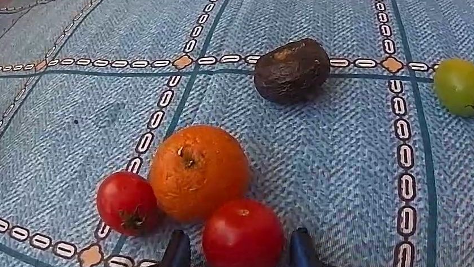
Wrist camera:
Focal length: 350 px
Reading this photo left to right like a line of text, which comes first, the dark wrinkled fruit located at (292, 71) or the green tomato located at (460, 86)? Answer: the dark wrinkled fruit
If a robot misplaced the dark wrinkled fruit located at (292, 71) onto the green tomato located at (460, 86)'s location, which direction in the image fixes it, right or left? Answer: left
